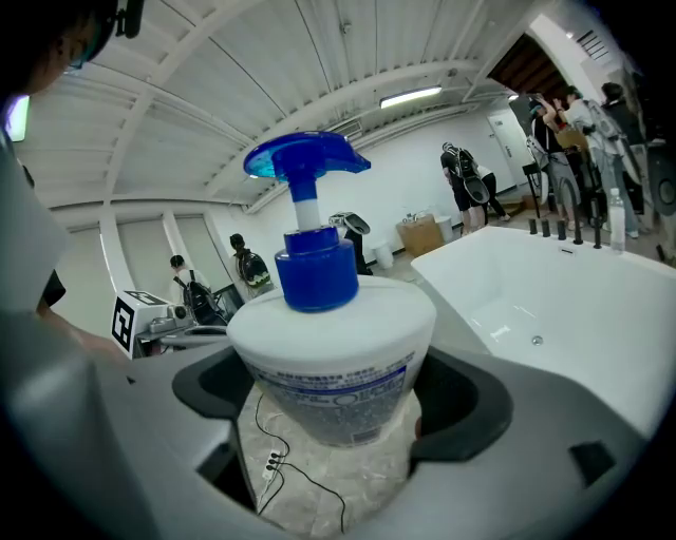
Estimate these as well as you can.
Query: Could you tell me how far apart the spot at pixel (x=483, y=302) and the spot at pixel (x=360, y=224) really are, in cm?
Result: 222
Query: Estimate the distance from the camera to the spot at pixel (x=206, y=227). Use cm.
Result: 261
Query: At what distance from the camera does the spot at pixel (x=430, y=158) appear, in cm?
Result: 296
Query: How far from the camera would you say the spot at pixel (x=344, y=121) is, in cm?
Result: 217
